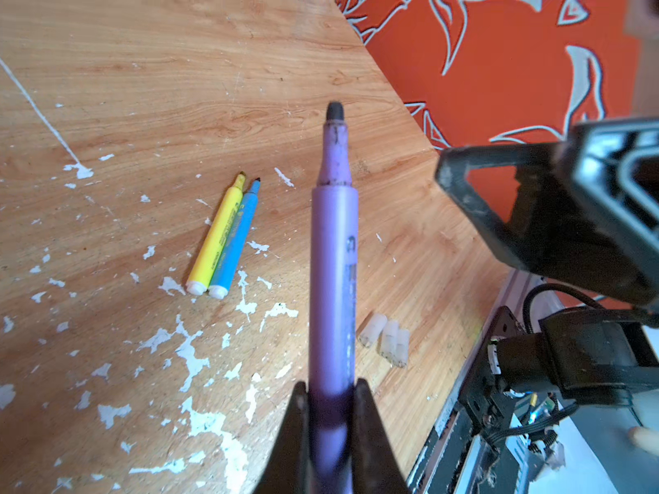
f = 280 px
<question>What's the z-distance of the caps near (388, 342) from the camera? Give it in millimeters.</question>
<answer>291 mm.</answer>
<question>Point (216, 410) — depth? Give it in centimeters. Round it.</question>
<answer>20 cm.</answer>
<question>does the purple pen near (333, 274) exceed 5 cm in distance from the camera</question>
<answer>Yep.</answer>
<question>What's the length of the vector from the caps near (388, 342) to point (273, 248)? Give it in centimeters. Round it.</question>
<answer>15 cm.</answer>
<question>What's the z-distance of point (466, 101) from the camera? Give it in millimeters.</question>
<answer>569 mm.</answer>
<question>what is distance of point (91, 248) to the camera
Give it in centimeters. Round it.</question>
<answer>19 cm.</answer>
